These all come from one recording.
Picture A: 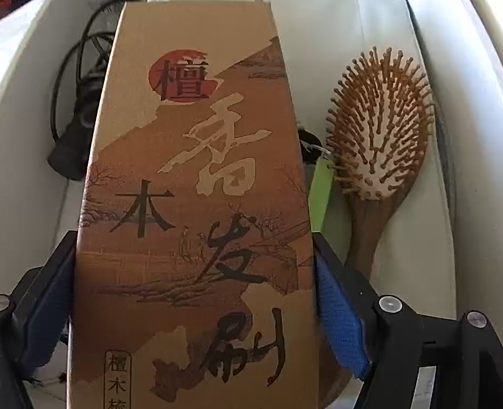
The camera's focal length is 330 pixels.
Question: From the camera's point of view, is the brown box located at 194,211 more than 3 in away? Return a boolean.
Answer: true

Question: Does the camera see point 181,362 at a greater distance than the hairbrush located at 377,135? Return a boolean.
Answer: false

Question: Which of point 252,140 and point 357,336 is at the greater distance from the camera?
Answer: point 252,140

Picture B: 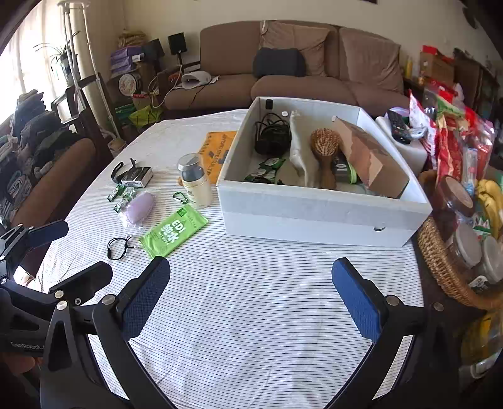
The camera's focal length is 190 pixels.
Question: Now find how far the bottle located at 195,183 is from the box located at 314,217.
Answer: 8.0 in

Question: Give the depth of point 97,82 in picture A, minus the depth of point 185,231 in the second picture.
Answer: -4.7 in

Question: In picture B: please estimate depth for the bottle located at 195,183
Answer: 12.7 in

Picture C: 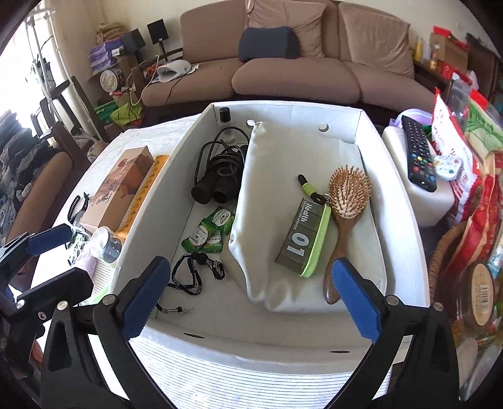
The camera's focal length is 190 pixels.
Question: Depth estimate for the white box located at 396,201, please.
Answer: 7.8 in

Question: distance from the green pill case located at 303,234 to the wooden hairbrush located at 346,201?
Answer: 3.3 in

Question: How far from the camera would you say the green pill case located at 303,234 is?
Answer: 8.4 in

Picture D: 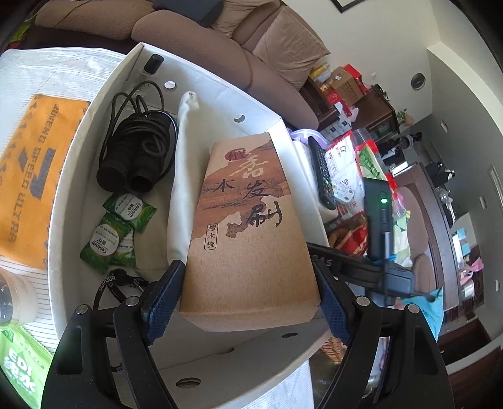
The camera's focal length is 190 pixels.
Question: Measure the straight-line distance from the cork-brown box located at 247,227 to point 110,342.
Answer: 6.7 in

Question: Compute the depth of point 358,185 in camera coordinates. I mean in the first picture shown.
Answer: 7.0 in

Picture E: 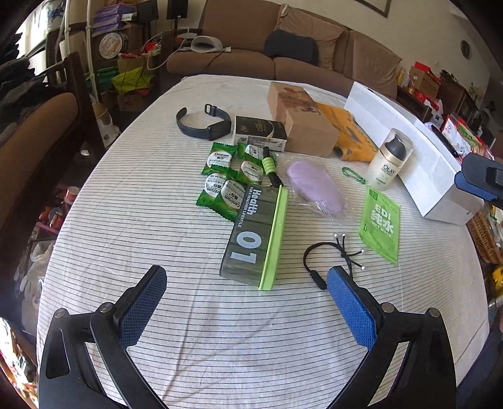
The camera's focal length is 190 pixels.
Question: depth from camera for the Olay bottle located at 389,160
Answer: 8.8 in

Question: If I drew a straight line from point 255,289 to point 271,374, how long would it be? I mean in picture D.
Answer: 3.7 in

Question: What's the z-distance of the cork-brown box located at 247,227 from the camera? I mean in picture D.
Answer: 5.0 in

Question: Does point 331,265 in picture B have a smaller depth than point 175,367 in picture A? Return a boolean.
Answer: false

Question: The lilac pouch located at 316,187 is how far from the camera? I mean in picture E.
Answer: 8.3 in

